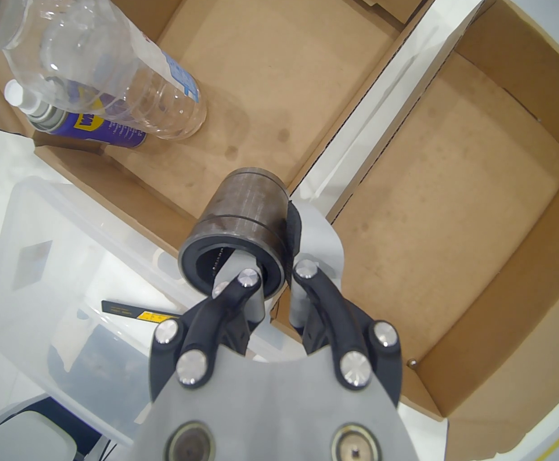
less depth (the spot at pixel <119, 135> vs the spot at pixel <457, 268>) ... the spot at pixel <119, 135>
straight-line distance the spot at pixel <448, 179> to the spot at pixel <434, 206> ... 31mm
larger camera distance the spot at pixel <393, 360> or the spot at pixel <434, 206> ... the spot at pixel <434, 206>
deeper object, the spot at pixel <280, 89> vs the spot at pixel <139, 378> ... the spot at pixel <139, 378>
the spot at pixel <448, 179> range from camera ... 217mm
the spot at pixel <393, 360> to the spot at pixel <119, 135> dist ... 260mm
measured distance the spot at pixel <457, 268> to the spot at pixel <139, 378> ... 405mm
